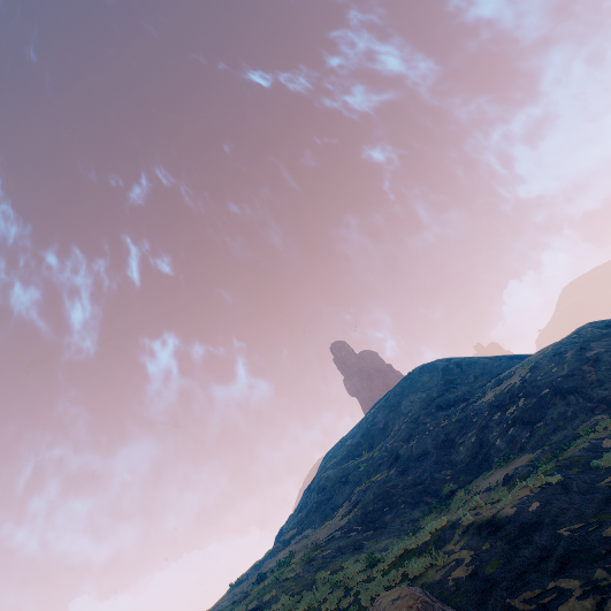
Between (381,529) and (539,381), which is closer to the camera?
(381,529)

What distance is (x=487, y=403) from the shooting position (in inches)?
1138

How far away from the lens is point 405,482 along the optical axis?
2639 centimetres

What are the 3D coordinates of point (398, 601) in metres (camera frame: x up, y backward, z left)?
(-7.14, -8.93, -2.29)

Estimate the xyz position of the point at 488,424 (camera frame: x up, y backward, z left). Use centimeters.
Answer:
(-851, -2586, -1319)

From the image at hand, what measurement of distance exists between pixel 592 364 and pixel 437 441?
1208 cm

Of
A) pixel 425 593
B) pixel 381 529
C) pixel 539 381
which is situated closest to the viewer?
pixel 425 593

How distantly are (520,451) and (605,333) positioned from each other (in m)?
14.1

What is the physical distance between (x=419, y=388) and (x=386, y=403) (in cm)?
708

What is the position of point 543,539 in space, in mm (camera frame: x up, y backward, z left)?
(-7172, -11078, -7343)

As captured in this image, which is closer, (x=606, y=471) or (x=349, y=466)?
(x=606, y=471)

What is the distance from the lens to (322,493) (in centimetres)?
3570

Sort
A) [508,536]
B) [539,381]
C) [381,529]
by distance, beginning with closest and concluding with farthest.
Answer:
[508,536]
[381,529]
[539,381]

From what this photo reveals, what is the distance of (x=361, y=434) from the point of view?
4409cm

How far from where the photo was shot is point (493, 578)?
1050 cm

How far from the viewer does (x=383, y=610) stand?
905 cm

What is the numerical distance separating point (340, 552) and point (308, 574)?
2.70 m

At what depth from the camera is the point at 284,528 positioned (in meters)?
39.4

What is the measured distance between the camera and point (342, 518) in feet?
88.3

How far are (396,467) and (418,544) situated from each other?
15.5 m

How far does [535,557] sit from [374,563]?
24.4 ft

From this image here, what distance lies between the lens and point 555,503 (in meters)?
12.4

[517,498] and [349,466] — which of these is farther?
[349,466]
